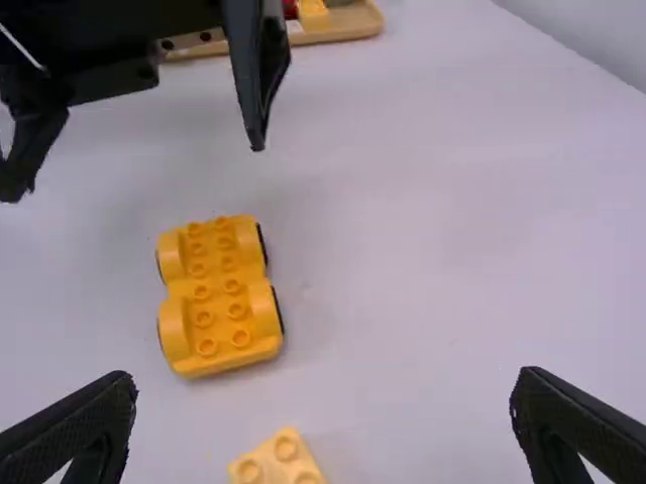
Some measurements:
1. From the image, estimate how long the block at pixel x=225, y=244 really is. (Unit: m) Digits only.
0.057
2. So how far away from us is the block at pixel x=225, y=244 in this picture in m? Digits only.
0.224
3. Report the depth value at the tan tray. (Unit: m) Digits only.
0.495
